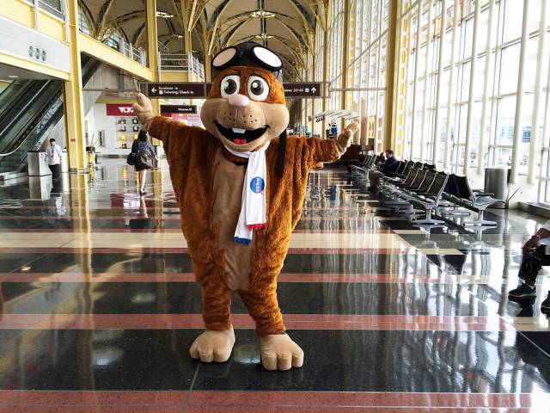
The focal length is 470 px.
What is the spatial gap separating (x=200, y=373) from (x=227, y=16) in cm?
4750

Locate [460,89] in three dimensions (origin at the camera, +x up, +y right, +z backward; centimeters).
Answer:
(353, 557, -1427)

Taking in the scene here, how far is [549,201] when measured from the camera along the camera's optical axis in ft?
33.6

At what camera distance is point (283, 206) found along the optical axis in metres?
3.03

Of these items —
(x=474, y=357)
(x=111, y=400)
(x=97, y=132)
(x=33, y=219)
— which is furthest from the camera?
(x=97, y=132)

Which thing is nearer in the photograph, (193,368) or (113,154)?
(193,368)

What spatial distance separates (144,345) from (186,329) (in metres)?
0.38

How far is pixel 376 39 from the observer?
21.8 metres

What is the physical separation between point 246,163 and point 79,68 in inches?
749

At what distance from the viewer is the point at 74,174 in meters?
19.5

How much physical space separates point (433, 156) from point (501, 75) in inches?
151

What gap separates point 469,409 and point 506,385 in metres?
0.41

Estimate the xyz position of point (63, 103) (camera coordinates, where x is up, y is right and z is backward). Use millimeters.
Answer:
(4482, -9245, -20688)

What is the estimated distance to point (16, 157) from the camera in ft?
61.2

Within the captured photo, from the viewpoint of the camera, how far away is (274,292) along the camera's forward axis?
3.15 metres

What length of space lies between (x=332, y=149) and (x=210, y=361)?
162 cm

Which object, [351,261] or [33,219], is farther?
[33,219]

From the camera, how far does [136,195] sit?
483 inches

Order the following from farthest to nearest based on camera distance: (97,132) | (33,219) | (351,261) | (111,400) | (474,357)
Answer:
(97,132), (33,219), (351,261), (474,357), (111,400)

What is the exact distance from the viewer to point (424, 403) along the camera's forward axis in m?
2.71

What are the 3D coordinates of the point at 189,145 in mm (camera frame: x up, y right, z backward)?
(393, -555, -3076)

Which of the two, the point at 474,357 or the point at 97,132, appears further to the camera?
the point at 97,132

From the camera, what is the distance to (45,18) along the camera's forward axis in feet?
56.3
